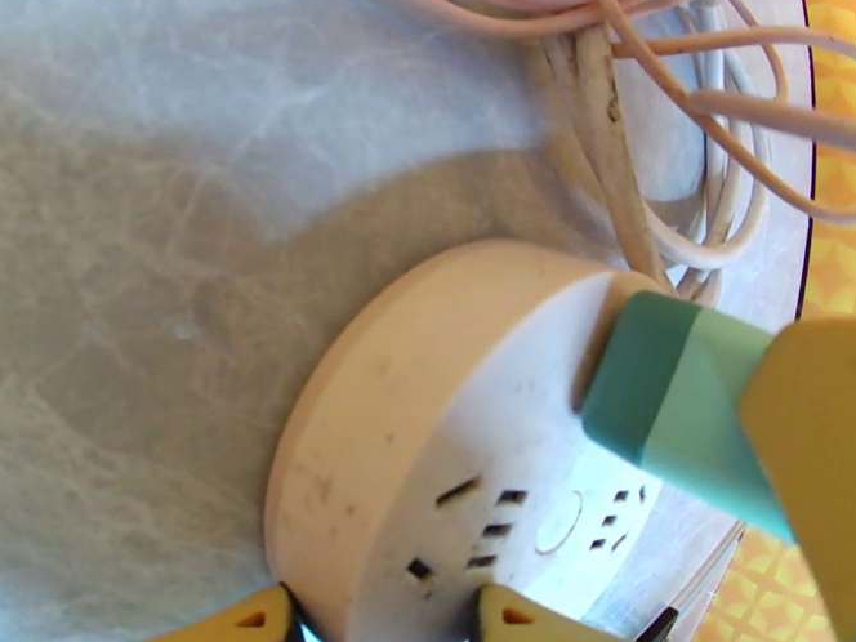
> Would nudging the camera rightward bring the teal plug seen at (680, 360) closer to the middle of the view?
yes
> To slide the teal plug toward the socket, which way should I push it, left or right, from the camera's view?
left
